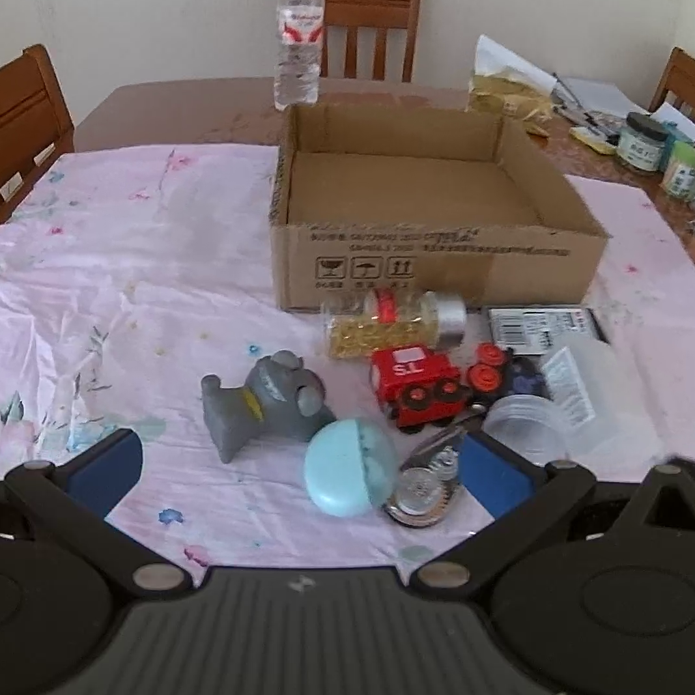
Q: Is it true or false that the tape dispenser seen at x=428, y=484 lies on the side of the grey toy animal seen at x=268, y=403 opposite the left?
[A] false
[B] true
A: B
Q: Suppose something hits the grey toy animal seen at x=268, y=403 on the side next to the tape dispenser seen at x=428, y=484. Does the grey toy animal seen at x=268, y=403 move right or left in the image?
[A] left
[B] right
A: A
